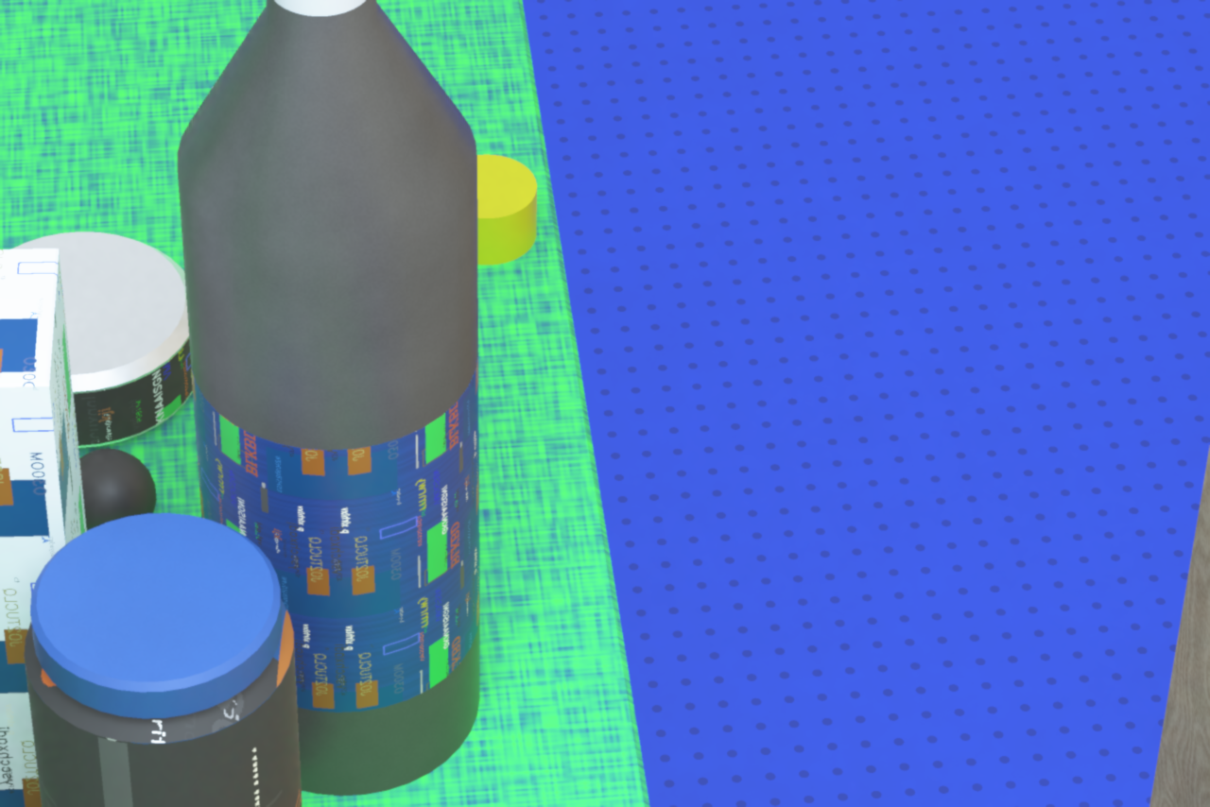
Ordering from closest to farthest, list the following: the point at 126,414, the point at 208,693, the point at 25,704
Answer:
the point at 208,693 < the point at 25,704 < the point at 126,414

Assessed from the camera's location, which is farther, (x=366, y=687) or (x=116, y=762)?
(x=366, y=687)

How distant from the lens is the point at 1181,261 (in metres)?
2.942

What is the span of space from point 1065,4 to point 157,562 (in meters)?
2.094

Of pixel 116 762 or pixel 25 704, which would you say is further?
pixel 25 704

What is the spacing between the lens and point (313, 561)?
122.9 centimetres

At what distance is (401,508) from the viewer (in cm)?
122.1

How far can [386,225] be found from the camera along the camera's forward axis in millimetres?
1146

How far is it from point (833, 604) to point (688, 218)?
0.406 meters

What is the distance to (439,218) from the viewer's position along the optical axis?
115.5 cm

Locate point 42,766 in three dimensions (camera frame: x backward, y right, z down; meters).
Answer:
(-1.179, -0.166, 0.107)

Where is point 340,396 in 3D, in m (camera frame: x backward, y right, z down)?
(-1.182, -0.078, -0.002)

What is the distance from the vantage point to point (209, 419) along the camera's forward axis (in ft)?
3.987

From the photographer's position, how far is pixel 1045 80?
3095mm

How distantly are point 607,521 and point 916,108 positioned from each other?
512 mm

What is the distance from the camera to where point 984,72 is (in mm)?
3102

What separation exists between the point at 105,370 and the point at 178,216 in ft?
0.427

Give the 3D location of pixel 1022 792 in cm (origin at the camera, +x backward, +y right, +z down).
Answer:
(-255.8, 26.6, 24.8)

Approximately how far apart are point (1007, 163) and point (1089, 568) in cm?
42.9

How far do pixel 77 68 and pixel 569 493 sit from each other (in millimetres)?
306

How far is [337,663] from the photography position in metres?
1.259

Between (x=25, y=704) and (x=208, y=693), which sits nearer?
(x=208, y=693)

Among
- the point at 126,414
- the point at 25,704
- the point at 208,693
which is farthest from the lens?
the point at 126,414
